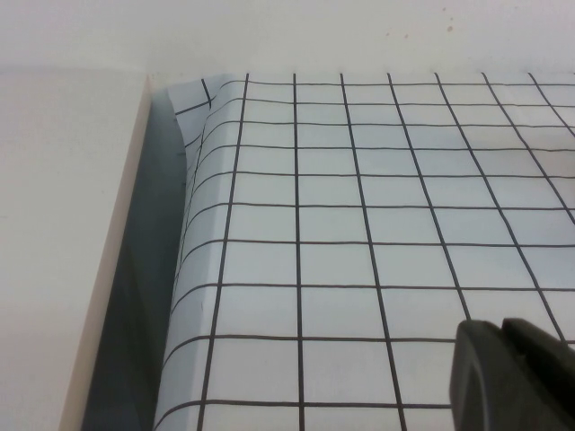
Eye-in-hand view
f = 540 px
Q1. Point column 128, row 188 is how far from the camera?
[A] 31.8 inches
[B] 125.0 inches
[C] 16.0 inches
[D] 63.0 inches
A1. C

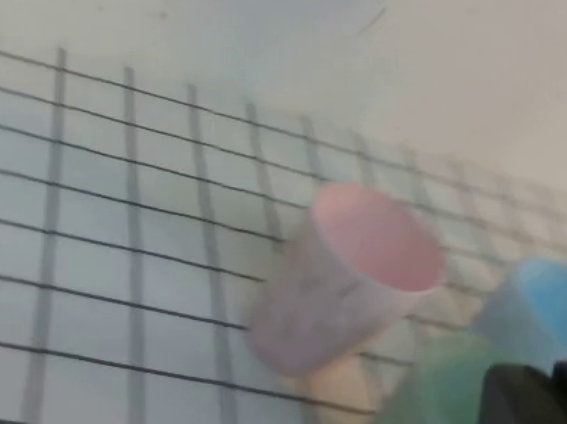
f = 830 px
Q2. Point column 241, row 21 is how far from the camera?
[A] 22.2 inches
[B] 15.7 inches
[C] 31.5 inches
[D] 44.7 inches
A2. A

